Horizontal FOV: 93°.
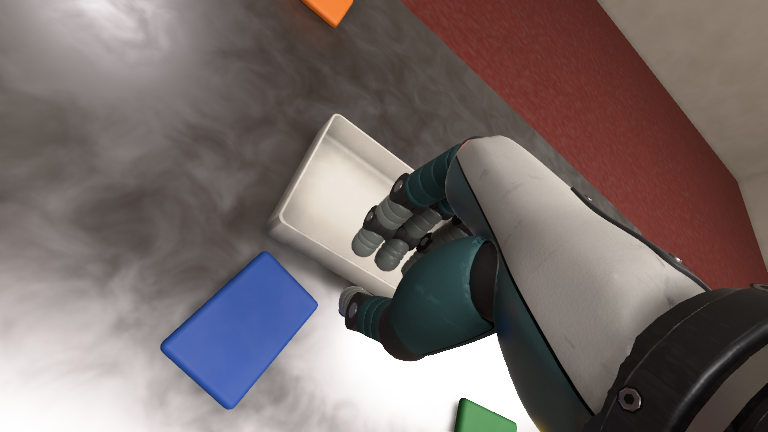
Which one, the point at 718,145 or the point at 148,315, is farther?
the point at 718,145

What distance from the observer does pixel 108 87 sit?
0.339 meters

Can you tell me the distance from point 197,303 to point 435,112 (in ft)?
1.511

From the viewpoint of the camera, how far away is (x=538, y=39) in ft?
10.517

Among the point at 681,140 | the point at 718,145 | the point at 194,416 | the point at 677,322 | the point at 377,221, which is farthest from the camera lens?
the point at 718,145

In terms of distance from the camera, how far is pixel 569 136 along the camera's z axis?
9.532 feet

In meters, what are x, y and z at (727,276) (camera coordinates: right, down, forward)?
(3.883, 0.684, 4.162)

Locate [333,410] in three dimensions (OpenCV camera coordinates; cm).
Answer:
(-4.9, 19.0, 36.0)

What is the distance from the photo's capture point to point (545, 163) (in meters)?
0.785

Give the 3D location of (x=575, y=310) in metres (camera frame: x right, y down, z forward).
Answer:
(0.037, 0.018, 0.071)

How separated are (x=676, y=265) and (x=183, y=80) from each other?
17.11 inches

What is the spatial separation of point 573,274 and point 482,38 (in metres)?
2.892

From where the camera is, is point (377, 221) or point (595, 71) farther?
point (595, 71)

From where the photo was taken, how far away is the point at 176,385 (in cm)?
29.5

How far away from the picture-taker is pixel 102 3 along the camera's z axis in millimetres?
360

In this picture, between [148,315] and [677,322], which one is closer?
[677,322]

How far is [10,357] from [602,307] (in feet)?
1.156

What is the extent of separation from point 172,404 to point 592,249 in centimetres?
33.1

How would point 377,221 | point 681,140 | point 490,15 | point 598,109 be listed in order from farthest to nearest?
point 681,140, point 598,109, point 490,15, point 377,221

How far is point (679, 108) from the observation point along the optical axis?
565.5 centimetres

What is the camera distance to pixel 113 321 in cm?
28.6

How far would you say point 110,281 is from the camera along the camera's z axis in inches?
11.53

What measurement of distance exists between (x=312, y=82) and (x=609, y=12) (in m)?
6.028
